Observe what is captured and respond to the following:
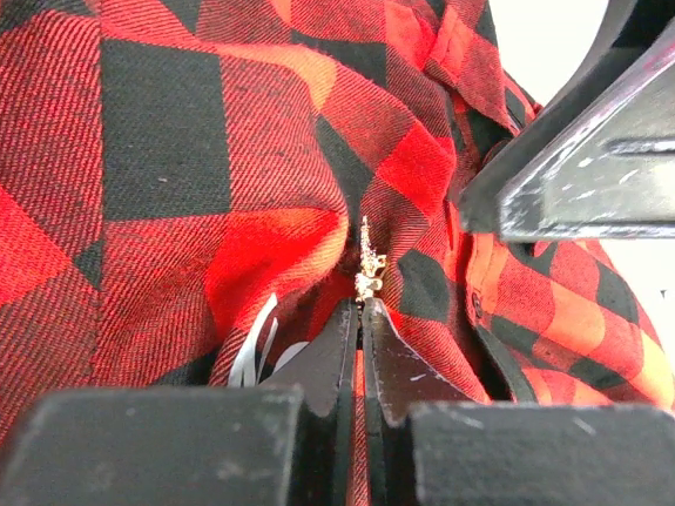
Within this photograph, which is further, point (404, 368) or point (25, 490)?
point (404, 368)

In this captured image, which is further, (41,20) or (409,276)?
(409,276)

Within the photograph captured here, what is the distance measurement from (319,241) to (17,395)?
0.066 metres

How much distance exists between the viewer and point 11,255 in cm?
8.2

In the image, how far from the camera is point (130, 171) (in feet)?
0.296

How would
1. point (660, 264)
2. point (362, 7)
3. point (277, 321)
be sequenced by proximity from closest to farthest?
point (277, 321), point (362, 7), point (660, 264)

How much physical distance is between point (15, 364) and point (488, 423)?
8.4 centimetres

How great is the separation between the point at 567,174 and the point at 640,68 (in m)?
0.032

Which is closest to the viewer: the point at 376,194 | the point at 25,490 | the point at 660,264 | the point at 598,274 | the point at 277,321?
the point at 25,490

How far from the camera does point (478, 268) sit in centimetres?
21.6

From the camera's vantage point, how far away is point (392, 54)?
178mm

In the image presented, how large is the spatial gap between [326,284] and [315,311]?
1.0 cm

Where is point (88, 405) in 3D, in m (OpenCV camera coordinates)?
(-0.018, 0.011, 0.034)

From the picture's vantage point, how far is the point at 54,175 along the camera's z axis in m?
0.086

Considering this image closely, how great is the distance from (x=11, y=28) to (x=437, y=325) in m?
0.146

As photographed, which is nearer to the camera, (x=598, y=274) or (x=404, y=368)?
(x=404, y=368)

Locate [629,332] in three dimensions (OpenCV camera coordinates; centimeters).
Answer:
(17.4, 4.7, 26.3)

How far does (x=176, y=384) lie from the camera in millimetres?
96

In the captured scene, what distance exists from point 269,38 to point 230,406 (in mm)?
154

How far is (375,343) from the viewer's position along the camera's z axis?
4.00 inches

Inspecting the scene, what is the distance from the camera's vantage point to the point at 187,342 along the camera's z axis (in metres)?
0.102

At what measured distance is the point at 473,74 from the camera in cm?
21.8

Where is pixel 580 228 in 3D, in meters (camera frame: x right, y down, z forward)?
(0.063, -0.006, 0.116)
